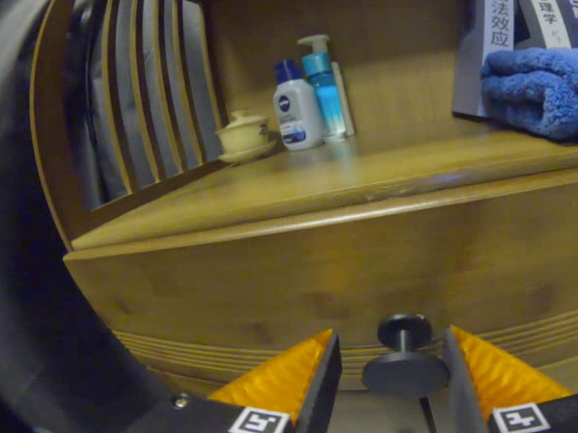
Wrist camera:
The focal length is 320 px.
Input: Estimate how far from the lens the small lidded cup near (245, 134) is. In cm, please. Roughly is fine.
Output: 42 cm
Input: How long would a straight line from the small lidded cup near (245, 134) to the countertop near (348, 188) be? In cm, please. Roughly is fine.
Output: 32 cm
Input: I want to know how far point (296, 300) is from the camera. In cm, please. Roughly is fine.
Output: 15 cm
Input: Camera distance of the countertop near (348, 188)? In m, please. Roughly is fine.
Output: 0.14 m
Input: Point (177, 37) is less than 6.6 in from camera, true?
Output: Nope
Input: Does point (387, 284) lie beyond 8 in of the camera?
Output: Nope
